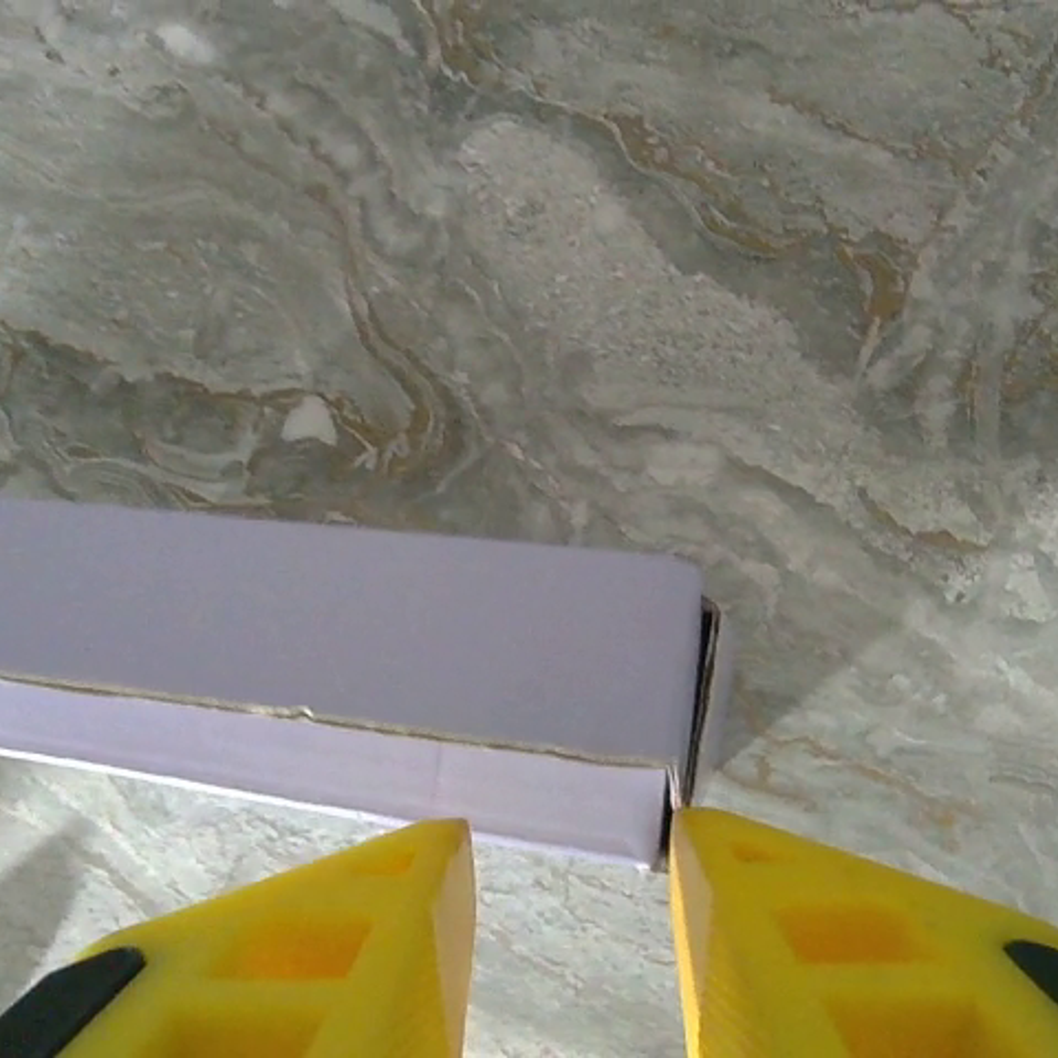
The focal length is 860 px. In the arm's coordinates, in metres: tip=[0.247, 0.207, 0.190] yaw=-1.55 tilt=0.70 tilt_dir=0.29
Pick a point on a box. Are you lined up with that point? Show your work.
Box: at (523, 688)
Going straight down, the gripper lands at: (700, 775)
Error right in the picture ≈ -0.013 m
Error up in the picture ≈ 0.019 m
Picture right, in the arm's axes = (cos(yaw), sin(yaw)) = (cos(-1.55), sin(-1.55)) = (0.021, -1.000)
Picture up, in the arm's axes = (-sin(yaw), cos(yaw)) = (1.000, 0.021)
Move = error right × picture right + error up × picture up = -0.013 × (0.021, -1.000) + 0.019 × (1.000, 0.021) = (0.019, 0.013) m
Target = tip + move = (0.247, 0.207) + (0.019, 0.013) = (0.266, 0.220) m
Distance to move = √(0.019² + 0.013²) = 0.023 m
Lined up (within 0.02 m)? 0.023 ≥ 0.02, so no
